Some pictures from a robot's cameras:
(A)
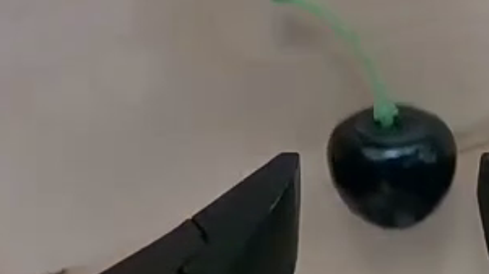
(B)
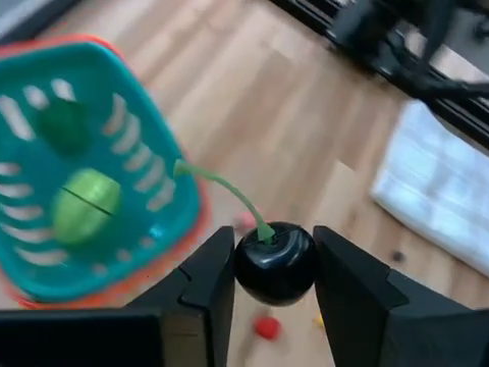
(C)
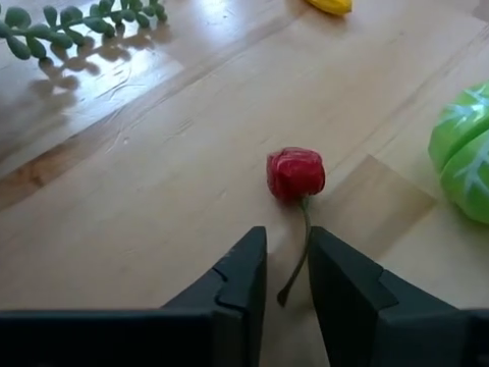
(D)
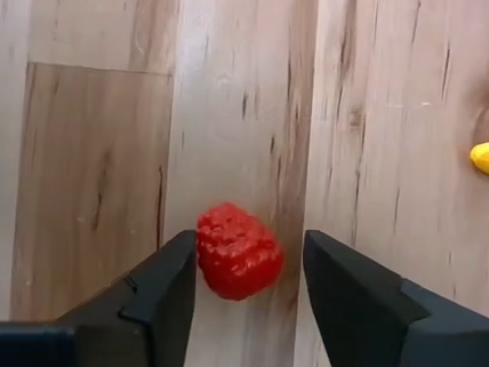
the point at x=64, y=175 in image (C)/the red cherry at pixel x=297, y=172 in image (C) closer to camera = red cherry at pixel x=297, y=172 in image (C)
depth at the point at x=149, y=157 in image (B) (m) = 0.371
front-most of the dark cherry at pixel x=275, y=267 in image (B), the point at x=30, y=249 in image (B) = dark cherry at pixel x=275, y=267 in image (B)
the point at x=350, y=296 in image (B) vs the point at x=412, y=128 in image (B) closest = point at x=350, y=296 in image (B)
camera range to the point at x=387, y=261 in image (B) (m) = 0.443
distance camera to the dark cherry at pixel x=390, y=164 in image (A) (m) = 0.102
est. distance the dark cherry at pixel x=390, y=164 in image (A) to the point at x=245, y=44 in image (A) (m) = 0.042
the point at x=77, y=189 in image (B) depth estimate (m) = 0.317
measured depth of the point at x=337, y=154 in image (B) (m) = 0.487
